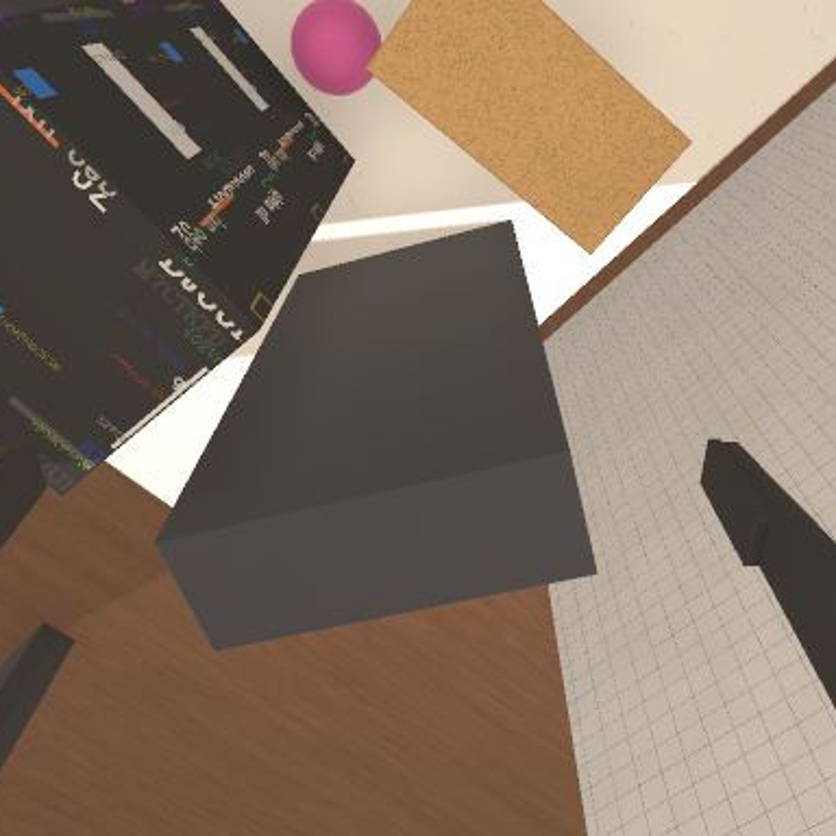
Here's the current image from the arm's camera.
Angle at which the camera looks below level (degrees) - 61°
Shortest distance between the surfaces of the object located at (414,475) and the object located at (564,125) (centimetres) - 3.0 centimetres
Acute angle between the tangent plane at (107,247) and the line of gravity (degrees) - 90°
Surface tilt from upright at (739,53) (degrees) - 90°
